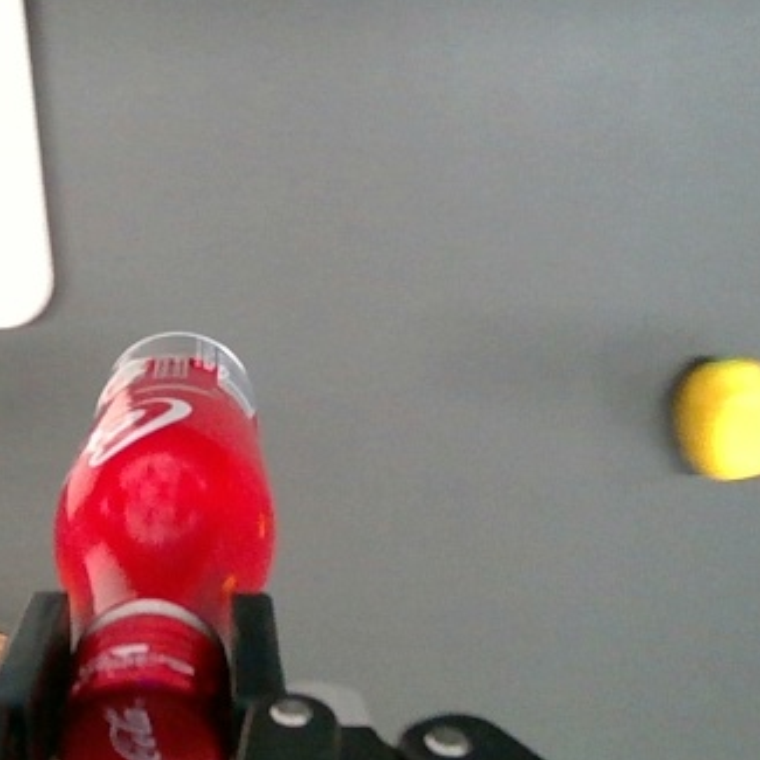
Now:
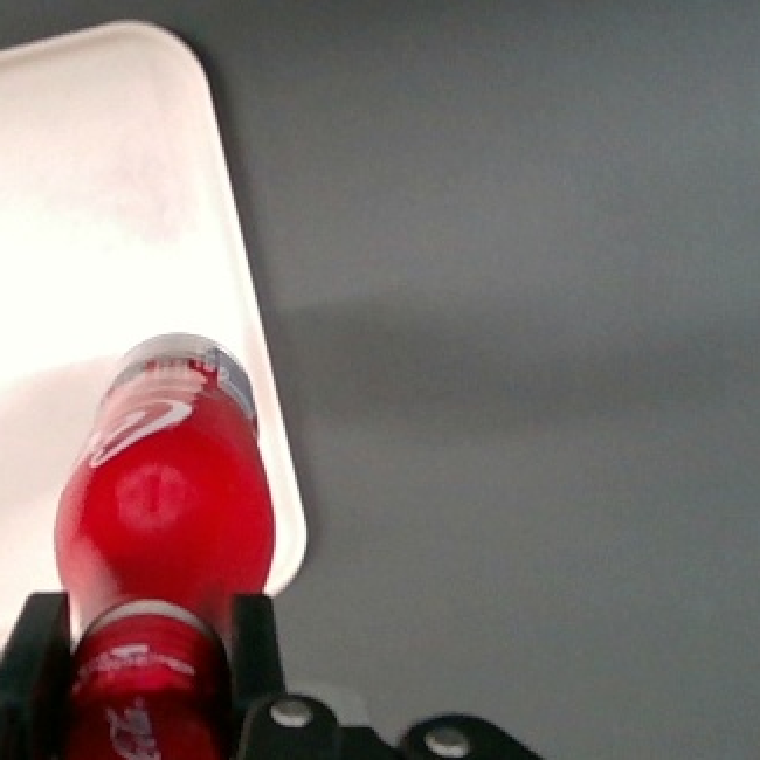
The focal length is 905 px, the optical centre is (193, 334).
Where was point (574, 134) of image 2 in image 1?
[277, 16]
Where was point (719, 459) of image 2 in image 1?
[356, 277]
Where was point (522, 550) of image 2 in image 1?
[208, 322]
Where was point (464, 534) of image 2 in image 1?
[168, 302]
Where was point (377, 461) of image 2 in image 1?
[111, 238]
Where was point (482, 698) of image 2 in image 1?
hidden
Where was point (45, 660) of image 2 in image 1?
on the gripper
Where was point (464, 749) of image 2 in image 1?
on the gripper
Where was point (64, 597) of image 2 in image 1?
on the gripper
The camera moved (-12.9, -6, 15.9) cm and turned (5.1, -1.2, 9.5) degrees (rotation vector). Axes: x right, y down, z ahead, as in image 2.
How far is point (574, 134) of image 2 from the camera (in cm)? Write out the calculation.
In image 1: (277, 16)
Lens distortion: small
With the camera's turn undone = (277, 16) rotated by (-5.1, 1.2, -9.5) degrees = (248, 93)
Parallax in x = 248 - 574 = -326 px
Pixels from centre = 248 - 193 = 55 px
Depth = (focal length · move right - pixels from centre · move ahead) / parallax = (905 · (-12.9) - 55 · 15.9) / (-326) = (-11674.5 - 874.5) / (-326) = -12549 / (-326) = 38.5 cm
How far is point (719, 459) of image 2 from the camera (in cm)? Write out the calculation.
In image 1: (356, 277)
Lens distortion: small
With the camera's turn undone = (356, 277) rotated by (-5.1, 1.2, -9.5) degrees = (370, 329)
Parallax in x = 370 - 719 = -349 px
Pixels from centre = 370 - 193 = 177 px
Depth = (focal length · move right - pixels from centre · move ahead) / parallax = (905 · (-12.9) - 177 · 15.9) / (-349) = (-11674.5 - 2814.3) / (-349) = -14488.8 / (-349) = 41.5 cm
